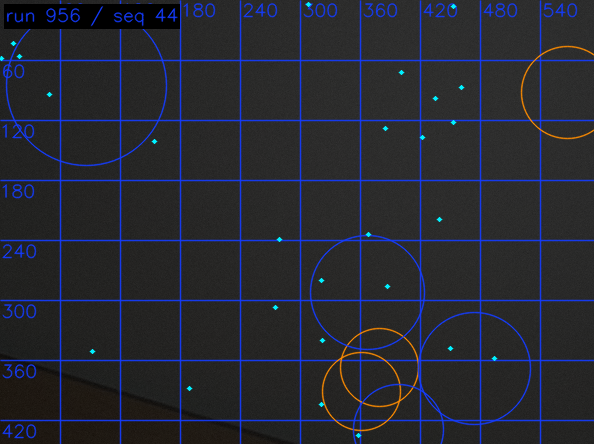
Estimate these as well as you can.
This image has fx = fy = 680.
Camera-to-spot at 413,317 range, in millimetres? The spot at 413,317 sits about 625 mm away.
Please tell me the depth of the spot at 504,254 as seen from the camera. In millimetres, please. Around 603 mm.
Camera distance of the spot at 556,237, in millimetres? Roughly 597 mm.
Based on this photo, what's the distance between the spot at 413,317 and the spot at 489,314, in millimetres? It's about 66 mm.
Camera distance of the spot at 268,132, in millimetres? That's 562 mm.
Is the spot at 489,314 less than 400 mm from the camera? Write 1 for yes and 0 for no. 0
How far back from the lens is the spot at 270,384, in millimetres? Somewhere near 650 mm.
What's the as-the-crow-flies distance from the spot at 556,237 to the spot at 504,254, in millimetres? Approximately 44 mm.
